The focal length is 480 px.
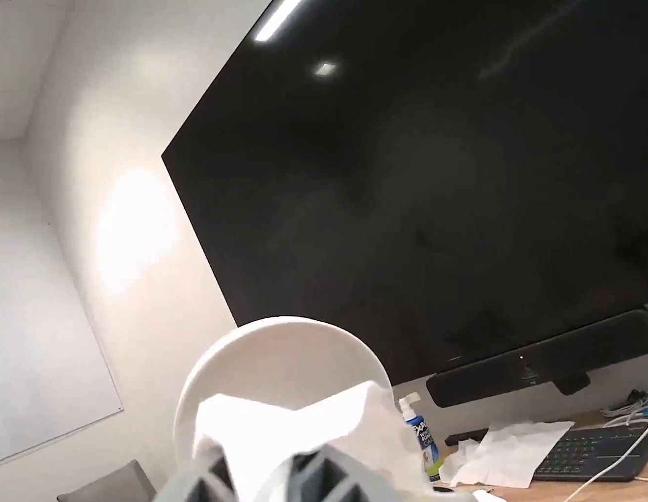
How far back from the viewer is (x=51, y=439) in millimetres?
2148

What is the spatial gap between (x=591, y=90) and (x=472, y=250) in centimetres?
33.7

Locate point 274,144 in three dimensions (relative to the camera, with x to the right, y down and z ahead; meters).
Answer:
(-0.118, -0.272, 1.217)

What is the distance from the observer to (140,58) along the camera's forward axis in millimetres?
1803

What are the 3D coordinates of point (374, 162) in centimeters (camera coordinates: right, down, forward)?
(10.9, -18.8, 103.6)

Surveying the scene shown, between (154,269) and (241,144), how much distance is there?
93.0 cm

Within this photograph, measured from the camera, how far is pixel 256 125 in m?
1.25

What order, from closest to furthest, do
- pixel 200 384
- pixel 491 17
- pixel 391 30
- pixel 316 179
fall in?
1. pixel 200 384
2. pixel 491 17
3. pixel 391 30
4. pixel 316 179

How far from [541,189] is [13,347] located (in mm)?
2481

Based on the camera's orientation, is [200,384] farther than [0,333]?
No

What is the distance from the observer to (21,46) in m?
2.18

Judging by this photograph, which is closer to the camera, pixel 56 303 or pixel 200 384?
pixel 200 384

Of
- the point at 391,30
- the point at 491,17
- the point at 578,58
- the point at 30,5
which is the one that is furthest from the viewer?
the point at 30,5

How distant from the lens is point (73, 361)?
240.1cm

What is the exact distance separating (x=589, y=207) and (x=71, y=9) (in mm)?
2355

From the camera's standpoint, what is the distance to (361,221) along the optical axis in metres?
1.09

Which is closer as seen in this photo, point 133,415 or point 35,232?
point 133,415

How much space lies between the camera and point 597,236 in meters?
0.78

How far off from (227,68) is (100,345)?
1867 mm

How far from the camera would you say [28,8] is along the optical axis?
2.02 meters

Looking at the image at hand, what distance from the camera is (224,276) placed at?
1.46 meters

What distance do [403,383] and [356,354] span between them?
786 millimetres

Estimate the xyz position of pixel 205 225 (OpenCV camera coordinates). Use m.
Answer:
(-0.359, -0.087, 1.466)
